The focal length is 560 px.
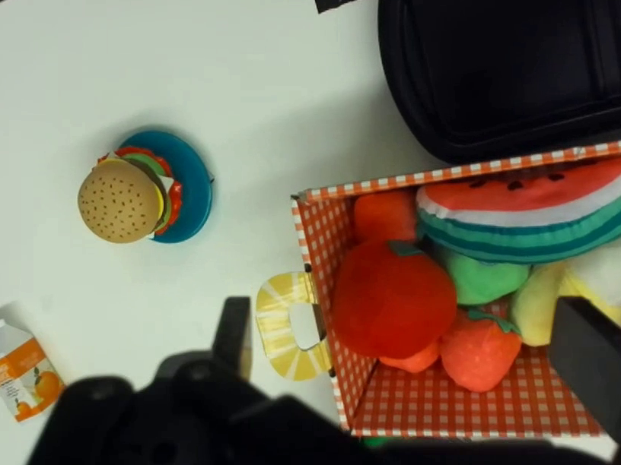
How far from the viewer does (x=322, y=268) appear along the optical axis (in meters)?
0.37

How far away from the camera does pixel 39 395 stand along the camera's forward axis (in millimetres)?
553

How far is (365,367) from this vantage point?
427 mm

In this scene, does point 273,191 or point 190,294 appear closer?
point 273,191

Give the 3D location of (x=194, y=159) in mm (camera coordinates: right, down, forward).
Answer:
(-97, -61, 464)

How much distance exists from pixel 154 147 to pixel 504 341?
31.2 cm

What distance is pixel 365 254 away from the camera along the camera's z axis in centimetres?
36.2

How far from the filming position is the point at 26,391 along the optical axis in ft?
1.79

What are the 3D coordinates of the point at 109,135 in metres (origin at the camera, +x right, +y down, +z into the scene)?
(-0.178, -0.086, 0.489)

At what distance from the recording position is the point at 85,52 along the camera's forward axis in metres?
0.47

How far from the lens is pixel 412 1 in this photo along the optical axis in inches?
15.36

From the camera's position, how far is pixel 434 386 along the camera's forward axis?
41.1 centimetres

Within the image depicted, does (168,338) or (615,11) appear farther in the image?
(168,338)

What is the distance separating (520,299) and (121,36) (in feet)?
1.22

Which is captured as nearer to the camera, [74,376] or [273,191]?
[273,191]

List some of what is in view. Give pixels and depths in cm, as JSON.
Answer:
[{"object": "small orange bottle", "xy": [10, 365], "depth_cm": 54.5}, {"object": "black tray", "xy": [564, 61], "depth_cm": 38.2}, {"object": "blue plate", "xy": [195, 194], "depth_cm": 46.9}, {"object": "red dotted basket", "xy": [488, 419], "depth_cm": 37.7}, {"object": "red plush toy", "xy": [396, 304], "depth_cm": 34.0}, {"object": "lemon slice", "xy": [287, 334], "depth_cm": 37.1}]

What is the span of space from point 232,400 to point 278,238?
0.38 meters

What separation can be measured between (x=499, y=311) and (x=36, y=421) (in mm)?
522
